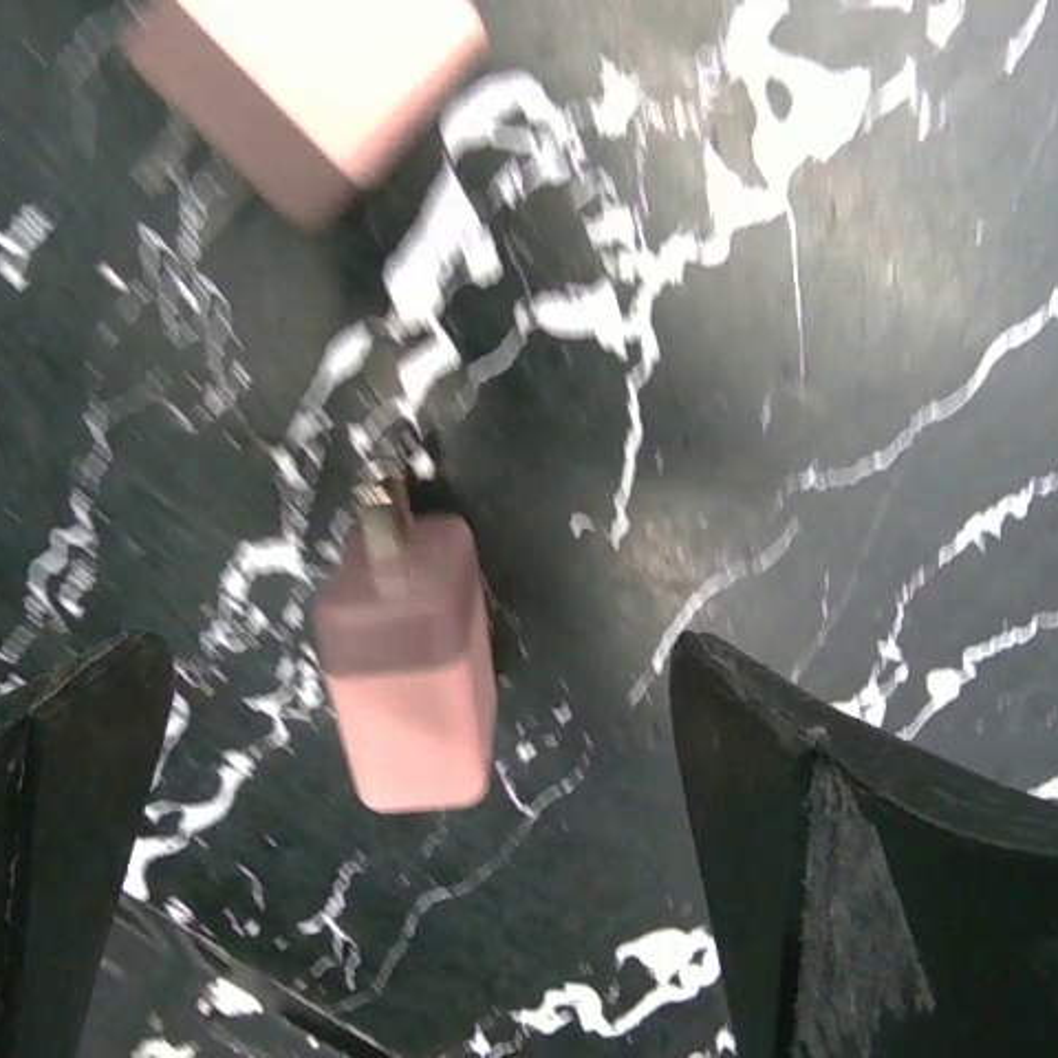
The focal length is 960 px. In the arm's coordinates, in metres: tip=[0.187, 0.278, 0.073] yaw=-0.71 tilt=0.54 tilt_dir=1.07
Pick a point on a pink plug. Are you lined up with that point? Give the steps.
Pink plug: pixel (402, 607)
Spot straight below the gripper: (434, 592)
Error right in the picture ≈ -0.006 m
Error up in the picture ≈ -0.002 m
Picture right, in the arm's axes = (cos(yaw), sin(yaw)) = (cos(-0.71), sin(-0.71)) = (0.758, -0.652)
Picture up, in the arm's axes = (-sin(yaw), cos(yaw)) = (0.652, 0.758)
Move = error right × picture right + error up × picture up = -0.006 × (0.758, -0.652) + (-0.002) × (0.652, 0.758) = (-0.006, 0.002) m
Goal = tip + move = (0.187, 0.278) + (-0.006, 0.002) = (0.181, 0.280) m
Length of the move = √((-0.006)² + 0.002²) = 0.006 m
Lined up (within 0.02 m)? 0.006 < 0.02, so yes
